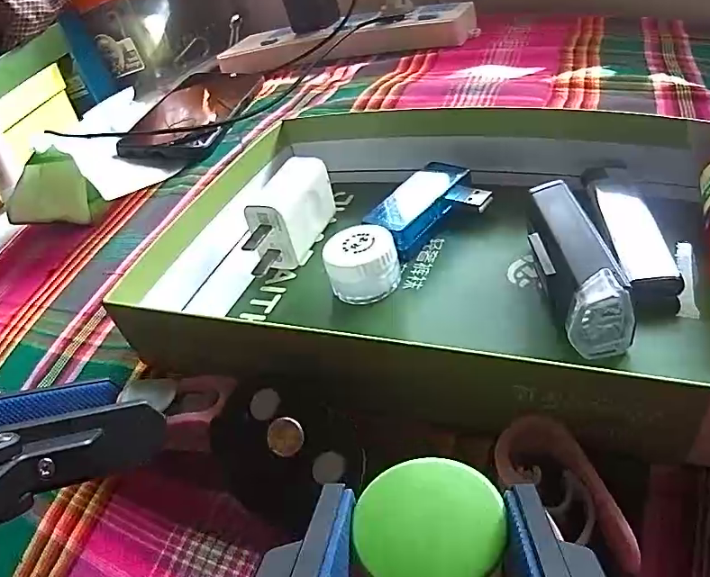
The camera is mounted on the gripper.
I want the one farther from the camera, the spot at (534,25) or the green box at (427,380). Use a full sentence.
For the spot at (534,25) versus the green box at (427,380), the deeper object is the spot at (534,25).
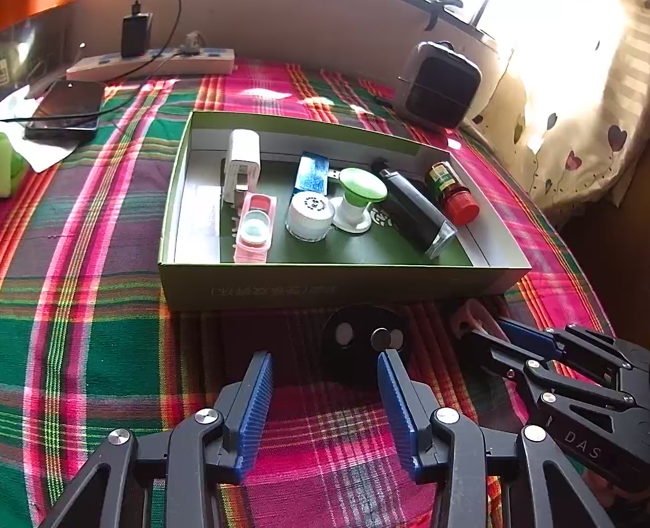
I want the one farther from the camera, the black disc at (364,339) or the red-capped bottle at (452,187). Use a full sentence.
For the black disc at (364,339) versus the red-capped bottle at (452,187), the deeper object is the red-capped bottle.
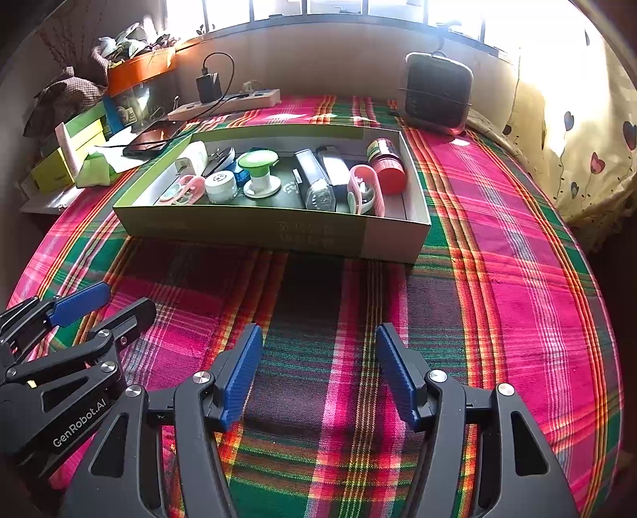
I want the one farther from the camera, the red-capped bottle at (388,168) or the spot at (258,372). Use a full sentence.
For the red-capped bottle at (388,168) versus the spot at (258,372), the deeper object is the red-capped bottle at (388,168).
